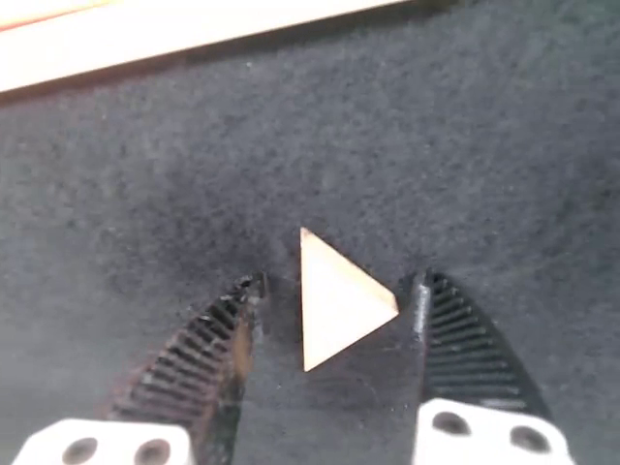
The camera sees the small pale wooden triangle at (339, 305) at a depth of 12.2 centimetres.
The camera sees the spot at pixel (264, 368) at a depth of 13.7 centimetres.
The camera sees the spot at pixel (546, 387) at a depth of 12.8 centimetres.
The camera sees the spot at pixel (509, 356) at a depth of 8.9 centimetres.
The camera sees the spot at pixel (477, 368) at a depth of 8.7 centimetres.
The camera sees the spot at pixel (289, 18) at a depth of 8.6 centimetres.
